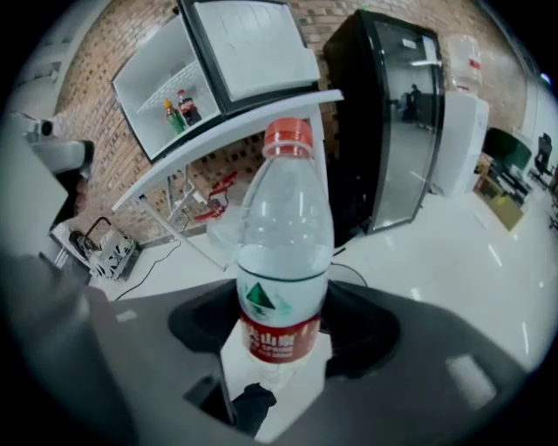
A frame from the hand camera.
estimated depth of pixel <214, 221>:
50.7 centimetres
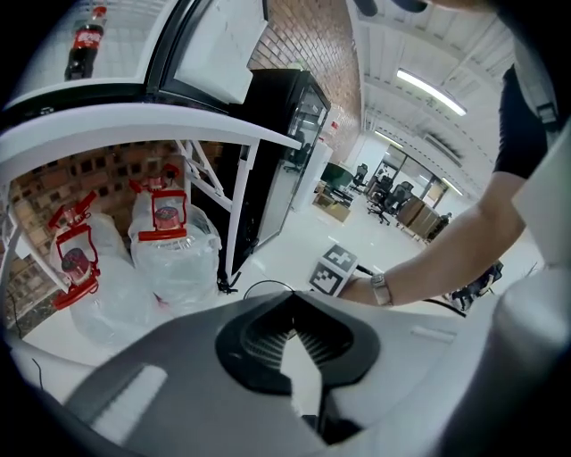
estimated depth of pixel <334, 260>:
21.4 centimetres
